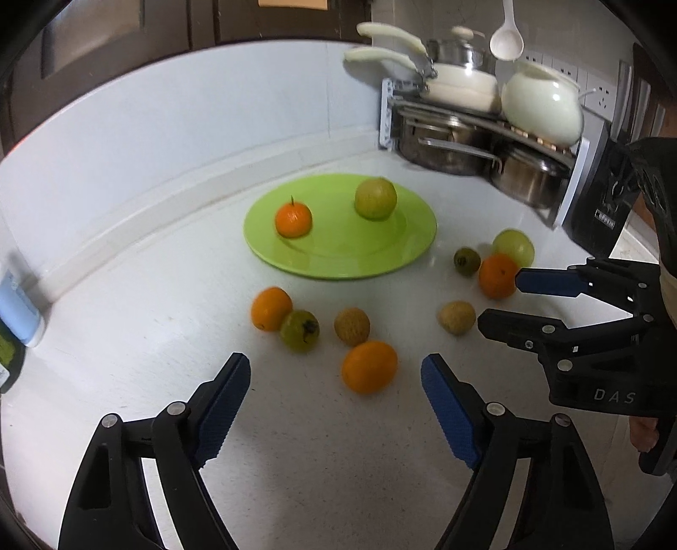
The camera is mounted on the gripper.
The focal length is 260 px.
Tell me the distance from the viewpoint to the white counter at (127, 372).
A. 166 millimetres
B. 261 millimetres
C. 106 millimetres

A

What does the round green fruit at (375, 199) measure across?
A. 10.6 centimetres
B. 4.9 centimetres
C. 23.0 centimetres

B

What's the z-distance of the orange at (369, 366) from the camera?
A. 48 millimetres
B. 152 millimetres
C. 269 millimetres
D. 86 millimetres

B

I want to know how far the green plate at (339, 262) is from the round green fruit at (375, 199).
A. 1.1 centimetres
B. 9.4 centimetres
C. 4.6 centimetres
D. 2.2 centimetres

B

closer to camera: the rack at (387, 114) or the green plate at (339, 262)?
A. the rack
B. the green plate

B

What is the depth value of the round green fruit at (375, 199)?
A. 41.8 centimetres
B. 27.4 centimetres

B

